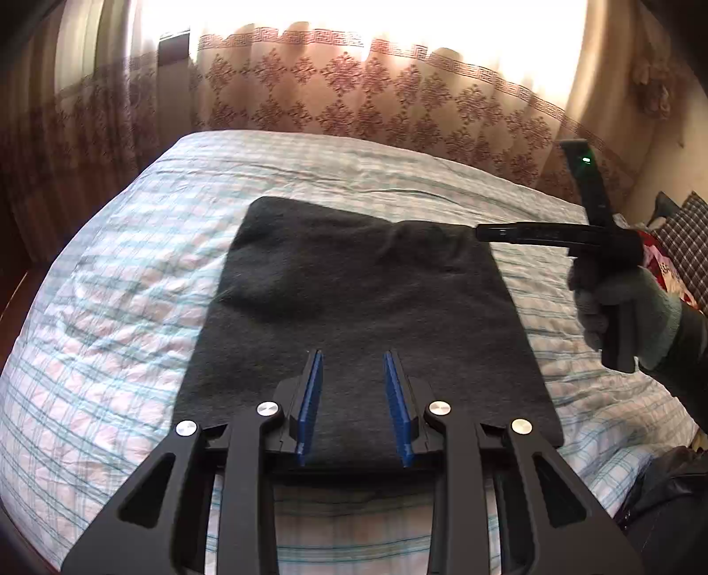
### distance camera the surface at <299, 270>
1) 17.3 inches
2) 8.2 inches
3) 3.9 inches
4) 1.8 inches
2

### Between the surface at <501, 155> and the dark grey pants at pixel <363, 304>, what's closest to the camera?
1) the dark grey pants at pixel <363, 304>
2) the surface at <501, 155>
1

### Camera distance of the surface at <496, 404>?
1) 6.7 inches
2) 3.3 inches
1

